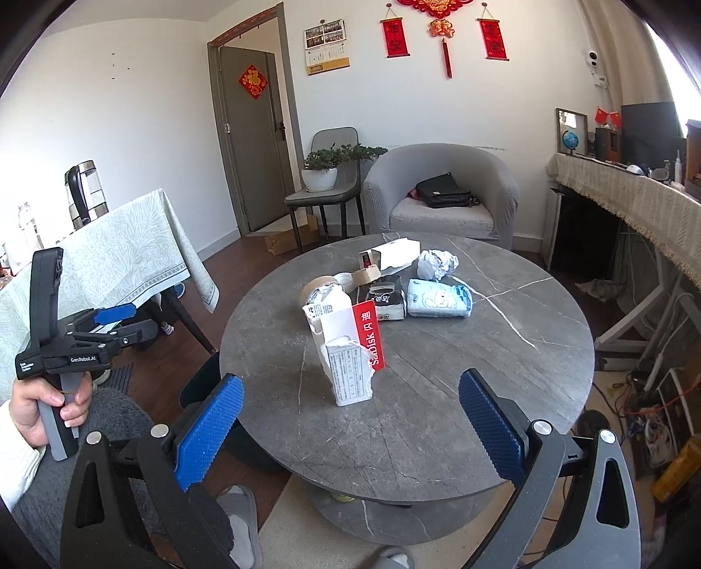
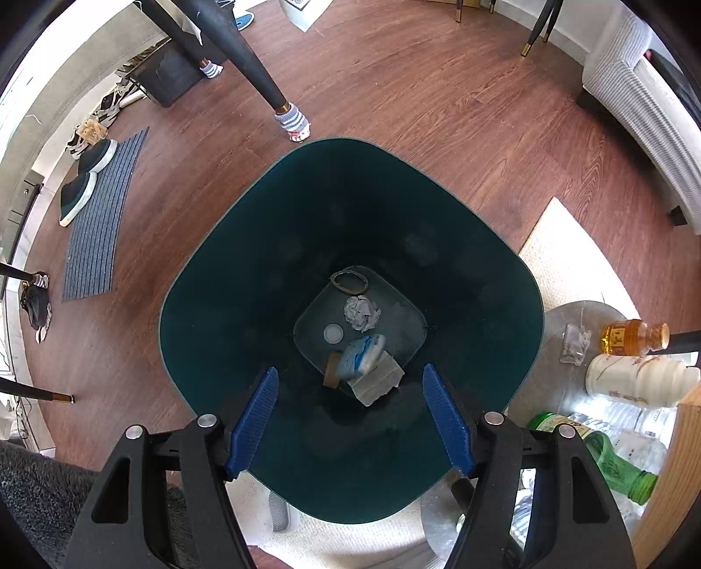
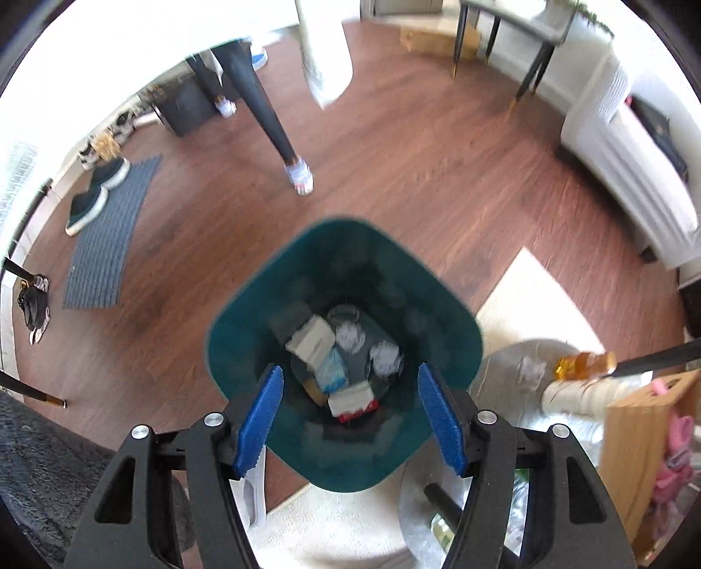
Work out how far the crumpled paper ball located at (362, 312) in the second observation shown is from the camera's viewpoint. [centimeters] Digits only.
39.8
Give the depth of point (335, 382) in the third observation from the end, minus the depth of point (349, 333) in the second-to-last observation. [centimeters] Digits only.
-22.7
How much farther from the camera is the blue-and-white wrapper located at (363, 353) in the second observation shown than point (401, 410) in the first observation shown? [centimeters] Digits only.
16.0
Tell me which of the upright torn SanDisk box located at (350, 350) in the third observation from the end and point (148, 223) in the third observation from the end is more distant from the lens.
point (148, 223) in the third observation from the end
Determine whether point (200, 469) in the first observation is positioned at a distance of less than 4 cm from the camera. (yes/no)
No.
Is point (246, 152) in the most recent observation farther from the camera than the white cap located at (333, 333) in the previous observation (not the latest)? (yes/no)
Yes.
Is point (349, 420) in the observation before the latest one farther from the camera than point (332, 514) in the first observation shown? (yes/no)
No.
